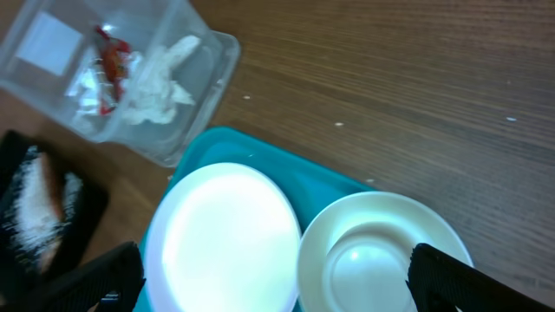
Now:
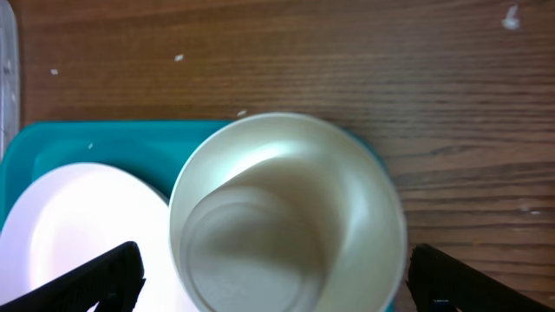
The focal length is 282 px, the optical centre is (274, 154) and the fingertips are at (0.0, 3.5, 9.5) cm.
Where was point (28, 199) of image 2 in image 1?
[198, 174]
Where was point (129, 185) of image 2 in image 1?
[272, 195]
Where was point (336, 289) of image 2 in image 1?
out of view
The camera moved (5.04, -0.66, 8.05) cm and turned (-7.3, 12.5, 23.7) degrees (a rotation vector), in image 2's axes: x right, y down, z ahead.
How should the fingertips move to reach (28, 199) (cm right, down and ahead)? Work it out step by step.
In image 1: (198, 174)
Lens distortion: small
Without the rotation = (198, 174) rotated by (7.3, -12.5, -23.7) degrees = (138, 183)
Parallax in x = 138 − 28 = 110 px
Pixels from centre = 138 − 274 = -136 px
Depth = (focal length × move right − pixels from centre × move ahead) ÷ parallax = (282 × 5.04 − (-136) × 8.05) ÷ 110 = (1421.28 − (-1094.8)) ÷ 110 = 2516.08 ÷ 110 = 22.9 cm
Right of the camera ≈ -20.3 cm
Down from the camera ≈ 3.7 cm
From the fingertips = (right, down, depth) − fingertips = (-20.3, 3.7, 22.9) − (0.0, 3.5, 9.5) = (-20.3, 0.2, 13.4) cm
Would the fingertips close on that exact spot? no
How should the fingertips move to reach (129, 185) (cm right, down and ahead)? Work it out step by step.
In image 1: (272, 195)
Lens distortion: small
Without the rotation = (272, 195) rotated by (7.3, -12.5, -23.7) degrees = (221, 170)
Parallax in x = 221 − 129 = 92 px
Pixels from centre = 221 − 274 = -53 px
Depth = (focal length × move right − pixels from centre × move ahead) ÷ parallax = (282 × 5.04 − (-53) × 8.05) ÷ 92 = (1421.28 − (-426.65)) ÷ 92 = 1847.93 ÷ 92 = 20.1 cm
Right of the camera = (x − centre x) × depth ÷ focal length = (129 − 274) × 20.1 ÷ 282 = -10.3 cm
Down from the camera = (y − centre y) × depth ÷ focal length = (185 − 154) × 20.1 ÷ 282 = 2.2 cm
From the fingertips = (right, down, depth) − fingertips = (-10.3, 2.2, 20.1) − (0.0, 3.5, 9.5) = (-10.3, -1.3, 10.6) cm
Would the fingertips close on that exact spot? no
